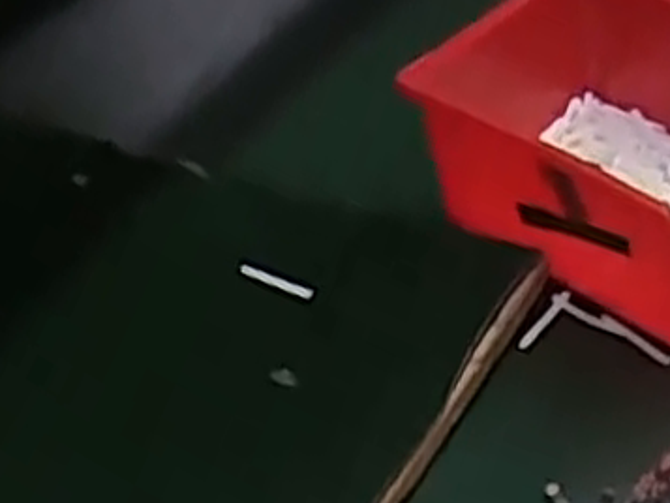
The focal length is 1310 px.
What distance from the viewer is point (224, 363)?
1.388 feet

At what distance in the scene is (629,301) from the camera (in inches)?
17.15

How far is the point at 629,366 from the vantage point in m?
0.437

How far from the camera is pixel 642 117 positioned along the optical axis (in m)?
0.509

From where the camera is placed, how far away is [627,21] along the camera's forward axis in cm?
49.1

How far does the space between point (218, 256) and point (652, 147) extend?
0.167 meters

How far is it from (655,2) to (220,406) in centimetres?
21.9

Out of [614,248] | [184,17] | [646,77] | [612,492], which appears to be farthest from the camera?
[184,17]

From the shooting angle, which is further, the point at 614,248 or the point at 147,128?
the point at 147,128

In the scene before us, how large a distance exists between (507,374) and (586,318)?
0.044m

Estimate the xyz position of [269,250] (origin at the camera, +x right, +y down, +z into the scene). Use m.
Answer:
(-0.025, 0.000, 0.508)

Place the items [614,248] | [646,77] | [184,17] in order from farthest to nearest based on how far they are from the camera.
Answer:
[184,17] → [646,77] → [614,248]

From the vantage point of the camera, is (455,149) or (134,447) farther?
(455,149)

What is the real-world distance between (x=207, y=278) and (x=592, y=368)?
135 millimetres

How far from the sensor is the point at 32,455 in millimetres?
389

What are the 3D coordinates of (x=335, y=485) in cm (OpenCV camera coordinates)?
(0.0, 6.8, 38.8)

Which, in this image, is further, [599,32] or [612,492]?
[599,32]

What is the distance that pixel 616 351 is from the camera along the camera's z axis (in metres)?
0.443

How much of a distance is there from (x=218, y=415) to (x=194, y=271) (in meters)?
0.065

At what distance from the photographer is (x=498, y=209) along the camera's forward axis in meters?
0.460

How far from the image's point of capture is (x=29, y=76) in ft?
2.905

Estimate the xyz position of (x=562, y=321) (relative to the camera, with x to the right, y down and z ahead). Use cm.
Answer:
(7.9, 2.4, 45.3)

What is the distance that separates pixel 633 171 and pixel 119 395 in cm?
20.5
